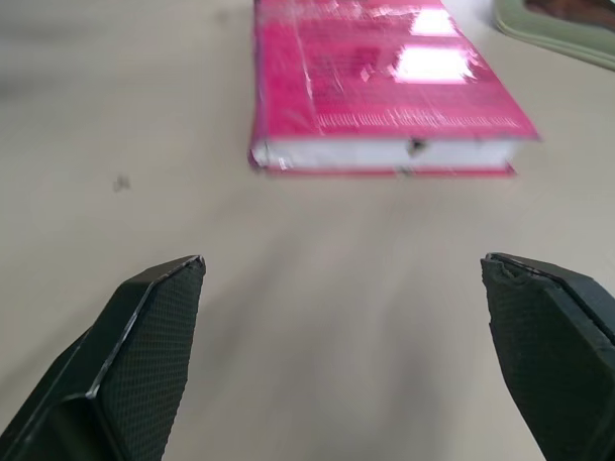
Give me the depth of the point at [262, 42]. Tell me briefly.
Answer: Close to 24.9 centimetres.
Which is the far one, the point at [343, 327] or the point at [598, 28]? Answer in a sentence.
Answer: It would be the point at [598, 28].
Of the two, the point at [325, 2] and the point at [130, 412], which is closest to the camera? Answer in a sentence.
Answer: The point at [130, 412] is nearer the lens.
